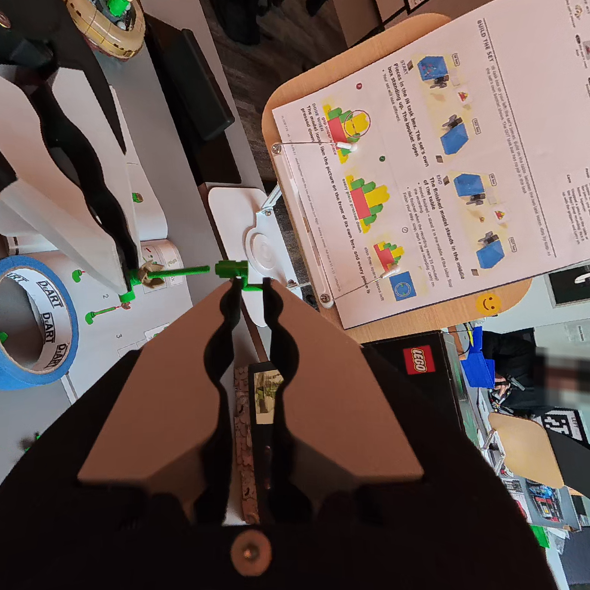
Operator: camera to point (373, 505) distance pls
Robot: Its depth is about 6.0 centimeters.
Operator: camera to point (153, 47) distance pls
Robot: Its depth is about 50.6 centimeters.
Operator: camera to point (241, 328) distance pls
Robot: Its depth is about 49.7 centimeters.
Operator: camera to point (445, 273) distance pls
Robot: Its depth is about 42.2 centimeters.
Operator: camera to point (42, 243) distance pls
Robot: Its depth is about 29.6 centimeters.
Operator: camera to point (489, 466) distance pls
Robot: Its depth is about 6.9 centimeters.
